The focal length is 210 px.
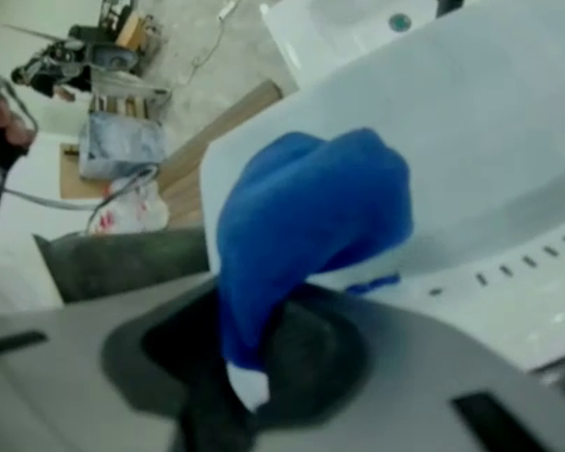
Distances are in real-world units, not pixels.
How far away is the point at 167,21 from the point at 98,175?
7.015 feet

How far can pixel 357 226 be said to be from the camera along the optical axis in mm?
91

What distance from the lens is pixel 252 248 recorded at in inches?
3.38

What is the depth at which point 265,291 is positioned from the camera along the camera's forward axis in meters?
0.091

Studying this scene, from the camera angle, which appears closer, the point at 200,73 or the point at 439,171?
the point at 439,171

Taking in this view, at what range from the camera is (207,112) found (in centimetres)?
148.9

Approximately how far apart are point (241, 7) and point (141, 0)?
2.872 m

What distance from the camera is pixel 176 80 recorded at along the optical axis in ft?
5.271

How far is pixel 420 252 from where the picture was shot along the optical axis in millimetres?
142

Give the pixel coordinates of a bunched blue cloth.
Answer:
(308, 217)

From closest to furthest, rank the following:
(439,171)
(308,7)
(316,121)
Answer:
(439,171)
(316,121)
(308,7)

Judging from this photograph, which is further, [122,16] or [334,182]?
[122,16]

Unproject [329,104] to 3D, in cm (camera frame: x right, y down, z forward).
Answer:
(4.0, -9.3, 14.6)

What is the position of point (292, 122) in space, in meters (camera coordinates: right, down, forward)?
(0.011, -0.087, 0.164)

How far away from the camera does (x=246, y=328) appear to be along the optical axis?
3.74 inches

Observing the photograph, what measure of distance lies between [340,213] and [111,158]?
201.7cm

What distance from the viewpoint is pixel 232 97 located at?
1.353 meters

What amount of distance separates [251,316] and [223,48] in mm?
1995
